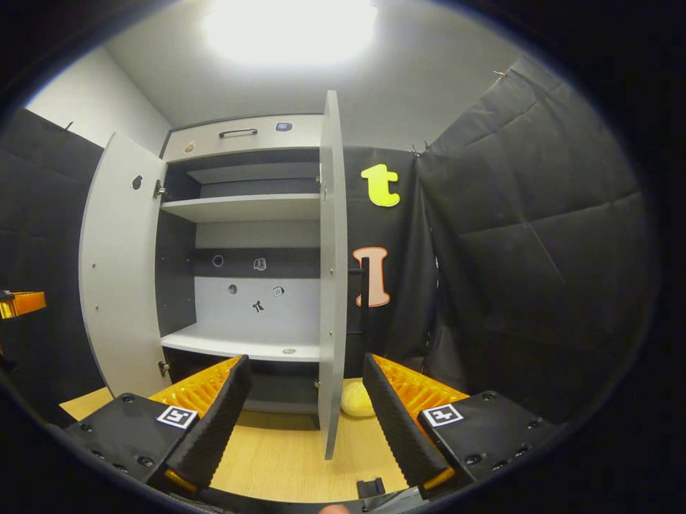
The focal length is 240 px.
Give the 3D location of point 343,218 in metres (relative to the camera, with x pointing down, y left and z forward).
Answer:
(-0.054, -0.001, 0.285)

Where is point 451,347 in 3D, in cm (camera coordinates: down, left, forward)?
(47.0, -53.3, 92.6)

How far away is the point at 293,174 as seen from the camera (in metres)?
0.753

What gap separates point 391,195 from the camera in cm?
120.5

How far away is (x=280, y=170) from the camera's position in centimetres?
70.6

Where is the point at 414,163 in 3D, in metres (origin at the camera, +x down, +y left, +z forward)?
(-0.638, -0.453, 1.256)

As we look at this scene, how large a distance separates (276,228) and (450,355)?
1.008 meters

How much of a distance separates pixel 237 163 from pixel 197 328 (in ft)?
2.124

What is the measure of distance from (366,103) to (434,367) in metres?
1.895

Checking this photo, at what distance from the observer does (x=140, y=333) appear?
1.269 feet

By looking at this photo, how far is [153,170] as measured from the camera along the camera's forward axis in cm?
43.0

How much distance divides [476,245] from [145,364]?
1.178 meters

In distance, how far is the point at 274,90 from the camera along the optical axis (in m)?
1.335

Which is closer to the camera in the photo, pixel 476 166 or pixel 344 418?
pixel 344 418

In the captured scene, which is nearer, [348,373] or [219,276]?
[219,276]

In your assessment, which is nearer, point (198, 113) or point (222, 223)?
point (222, 223)

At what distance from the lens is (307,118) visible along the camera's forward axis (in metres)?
0.550

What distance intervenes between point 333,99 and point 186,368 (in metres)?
0.930

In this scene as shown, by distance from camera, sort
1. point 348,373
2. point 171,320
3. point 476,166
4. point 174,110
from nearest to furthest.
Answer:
point 171,320
point 476,166
point 348,373
point 174,110

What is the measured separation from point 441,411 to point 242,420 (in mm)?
791

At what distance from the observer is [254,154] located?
21.74 inches

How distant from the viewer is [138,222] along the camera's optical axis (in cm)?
40.1

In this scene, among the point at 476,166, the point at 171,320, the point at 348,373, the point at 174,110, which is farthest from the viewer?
the point at 174,110
